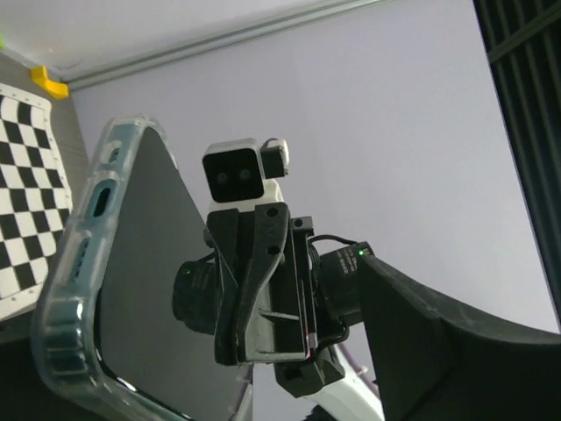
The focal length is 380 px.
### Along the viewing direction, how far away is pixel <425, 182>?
86.0 cm

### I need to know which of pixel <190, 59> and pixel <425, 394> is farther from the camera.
pixel <190, 59>

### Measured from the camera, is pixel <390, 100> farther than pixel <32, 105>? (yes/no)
yes

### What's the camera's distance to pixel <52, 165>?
67.1 cm

